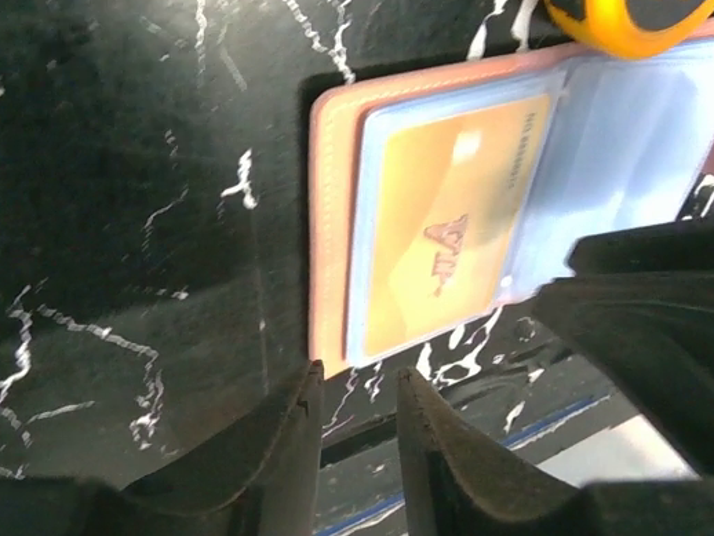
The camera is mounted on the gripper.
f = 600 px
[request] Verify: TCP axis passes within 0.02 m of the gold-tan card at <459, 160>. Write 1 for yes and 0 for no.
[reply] 0
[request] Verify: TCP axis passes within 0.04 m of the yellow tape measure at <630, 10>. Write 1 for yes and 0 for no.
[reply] 0
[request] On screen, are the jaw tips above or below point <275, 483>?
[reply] above
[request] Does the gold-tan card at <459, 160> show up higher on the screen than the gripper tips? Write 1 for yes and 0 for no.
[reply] 1
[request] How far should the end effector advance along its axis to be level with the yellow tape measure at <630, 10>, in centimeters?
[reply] 6.3
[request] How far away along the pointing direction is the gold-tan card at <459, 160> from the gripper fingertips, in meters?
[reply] 0.052
